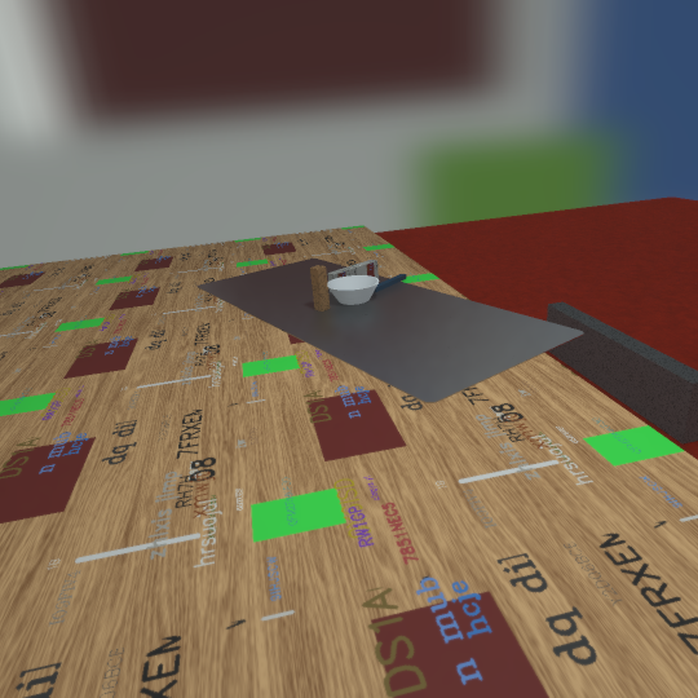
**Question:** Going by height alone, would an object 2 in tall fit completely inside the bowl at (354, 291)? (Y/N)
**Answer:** N

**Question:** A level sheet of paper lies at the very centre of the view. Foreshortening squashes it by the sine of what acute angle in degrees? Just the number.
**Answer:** 23

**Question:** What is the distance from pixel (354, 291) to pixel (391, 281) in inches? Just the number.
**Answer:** 5

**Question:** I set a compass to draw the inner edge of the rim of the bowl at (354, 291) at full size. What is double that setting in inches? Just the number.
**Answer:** 3

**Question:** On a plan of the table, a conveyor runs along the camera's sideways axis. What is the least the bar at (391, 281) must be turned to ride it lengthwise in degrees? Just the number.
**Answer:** 50

